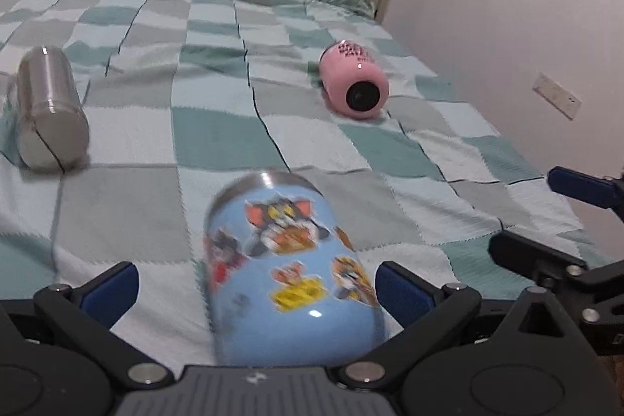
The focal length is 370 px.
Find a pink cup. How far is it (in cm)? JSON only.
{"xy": [354, 80], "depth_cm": 44.0}
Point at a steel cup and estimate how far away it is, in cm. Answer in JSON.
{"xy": [51, 108], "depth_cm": 25.8}
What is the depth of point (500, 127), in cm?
144.0
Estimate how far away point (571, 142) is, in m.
1.06
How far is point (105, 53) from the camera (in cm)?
47.7
